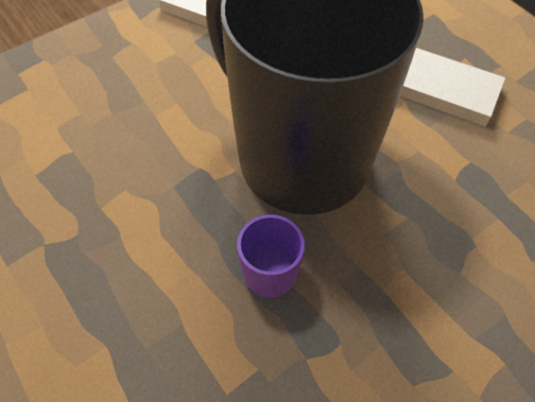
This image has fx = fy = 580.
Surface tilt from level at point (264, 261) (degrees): 0°
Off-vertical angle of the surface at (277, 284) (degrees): 3°
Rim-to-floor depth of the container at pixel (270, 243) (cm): 3 cm
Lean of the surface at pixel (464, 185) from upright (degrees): 90°
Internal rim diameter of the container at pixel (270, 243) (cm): 3 cm
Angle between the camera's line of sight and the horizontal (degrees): 59°
